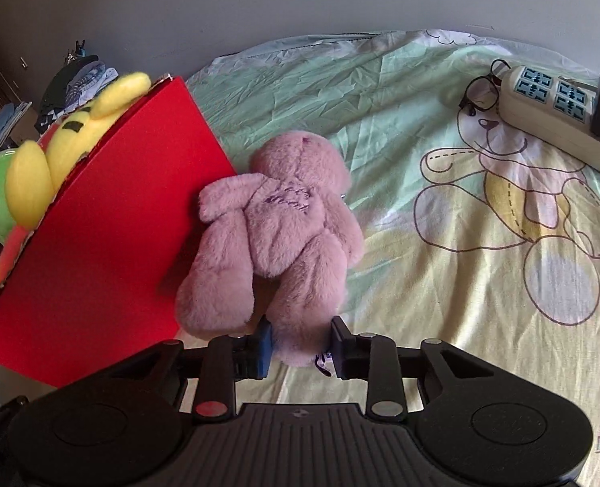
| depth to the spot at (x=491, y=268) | 16cm |
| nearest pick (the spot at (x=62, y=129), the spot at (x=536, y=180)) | The spot at (x=62, y=129) |
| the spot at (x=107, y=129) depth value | 12cm |
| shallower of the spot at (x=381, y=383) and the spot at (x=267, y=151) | The spot at (x=381, y=383) |
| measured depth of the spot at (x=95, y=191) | 12cm |
